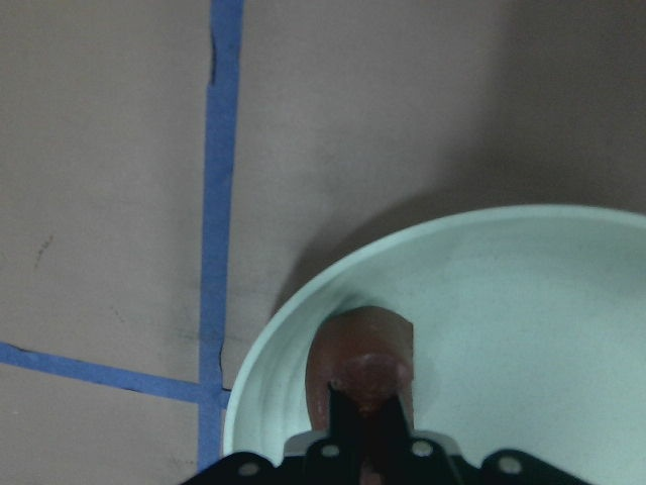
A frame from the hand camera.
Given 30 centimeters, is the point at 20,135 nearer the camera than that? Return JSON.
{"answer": true}
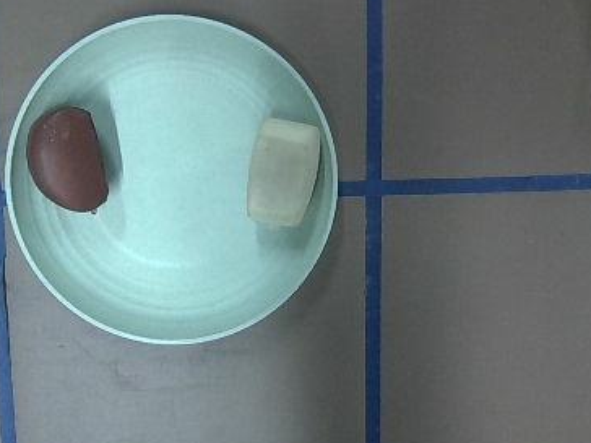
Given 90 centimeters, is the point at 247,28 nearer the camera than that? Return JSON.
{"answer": true}
